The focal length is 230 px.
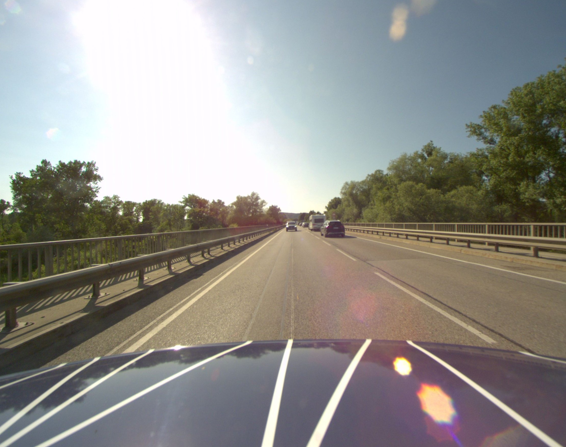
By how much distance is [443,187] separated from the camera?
34.4m

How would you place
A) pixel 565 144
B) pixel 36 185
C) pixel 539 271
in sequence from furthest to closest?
1. pixel 36 185
2. pixel 565 144
3. pixel 539 271

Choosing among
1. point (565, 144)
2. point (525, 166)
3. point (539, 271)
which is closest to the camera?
point (539, 271)

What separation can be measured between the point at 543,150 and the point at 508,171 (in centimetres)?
1024

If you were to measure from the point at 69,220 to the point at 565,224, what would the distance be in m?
117

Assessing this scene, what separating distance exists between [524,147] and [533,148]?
10.7 meters

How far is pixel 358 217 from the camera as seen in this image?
59086mm

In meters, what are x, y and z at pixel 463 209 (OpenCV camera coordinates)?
(16.44, -1.26, 20.29)

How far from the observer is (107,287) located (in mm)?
4444

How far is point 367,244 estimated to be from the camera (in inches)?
625

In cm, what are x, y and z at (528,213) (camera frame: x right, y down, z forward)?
(4827, -204, 4357)

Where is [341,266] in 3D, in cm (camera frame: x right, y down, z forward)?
(222, 160, 858)

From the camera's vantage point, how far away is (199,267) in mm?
8340

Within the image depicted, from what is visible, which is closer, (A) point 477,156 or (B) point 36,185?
(A) point 477,156

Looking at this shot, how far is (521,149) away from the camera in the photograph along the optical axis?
45.1 m

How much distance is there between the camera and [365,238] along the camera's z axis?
21419 millimetres

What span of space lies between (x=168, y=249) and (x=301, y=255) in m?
6.04

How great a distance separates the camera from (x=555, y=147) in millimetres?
36569

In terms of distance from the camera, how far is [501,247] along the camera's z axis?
757 centimetres

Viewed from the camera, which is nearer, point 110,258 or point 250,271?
point 110,258

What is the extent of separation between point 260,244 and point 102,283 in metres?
14.0

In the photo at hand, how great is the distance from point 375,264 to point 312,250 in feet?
18.0

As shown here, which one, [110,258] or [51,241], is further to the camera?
[51,241]
